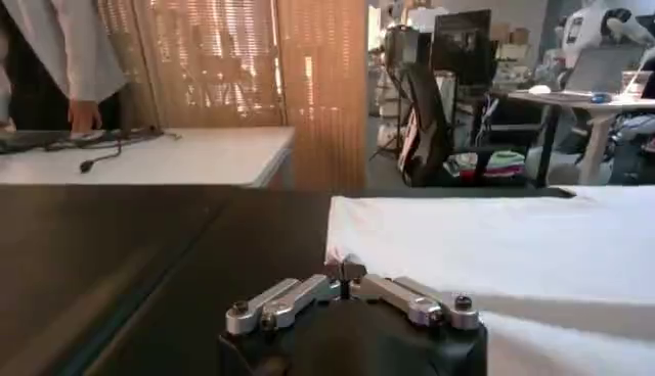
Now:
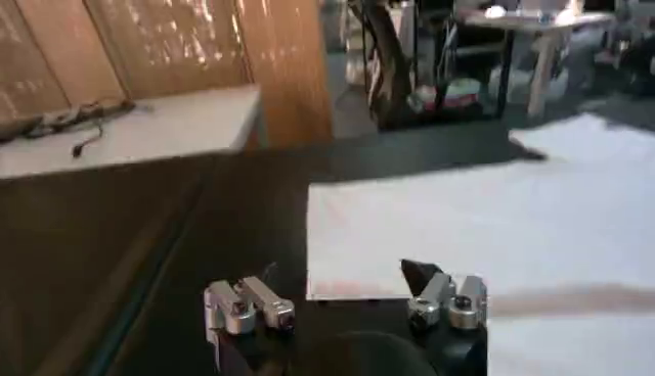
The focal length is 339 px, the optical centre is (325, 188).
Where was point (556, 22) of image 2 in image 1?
[611, 103]
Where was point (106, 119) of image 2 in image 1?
[130, 141]
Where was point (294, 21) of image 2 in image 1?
[339, 66]
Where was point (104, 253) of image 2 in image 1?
[59, 290]
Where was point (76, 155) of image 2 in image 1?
[84, 170]
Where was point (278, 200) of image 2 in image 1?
[301, 251]
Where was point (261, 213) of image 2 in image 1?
[276, 264]
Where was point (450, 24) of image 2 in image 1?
[492, 97]
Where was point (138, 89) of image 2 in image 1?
[171, 119]
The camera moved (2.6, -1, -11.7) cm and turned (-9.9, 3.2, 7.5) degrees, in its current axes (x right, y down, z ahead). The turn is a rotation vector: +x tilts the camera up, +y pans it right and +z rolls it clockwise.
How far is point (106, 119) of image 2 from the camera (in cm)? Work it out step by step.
Match in image 1: (130, 141)
Lens distortion: small
Without the rotation = (130, 141) rotated by (9.9, -3.2, -7.5) degrees = (88, 106)
Shift in x = 88 - 106 = -18 px
Pixels from centre = 88 - 325 = -237 px
Depth = (focal length · move right - pixels from centre · move ahead) / shift = (339 · 2.6 - (-237) · (-11.7)) / (-18) = (881.4 - 2772.9) / (-18) = -1891.5 / (-18) = 105.1 cm
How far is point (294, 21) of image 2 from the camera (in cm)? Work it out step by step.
Match in image 1: (339, 66)
Lens distortion: small
Without the rotation = (339, 66) rotated by (9.9, -3.2, -7.5) degrees = (299, -5)
Shift in y = -5 - 21 = -26 px
Pixels from centre = -5 - 188 = -193 px
Depth = (focal length · move down - pixels from centre · move ahead) / shift = (339 · (-1) - (-193) · (-11.7)) / (-26) = (-339 - 2258.1) / (-26) = -2597.1 / (-26) = 99.9 cm
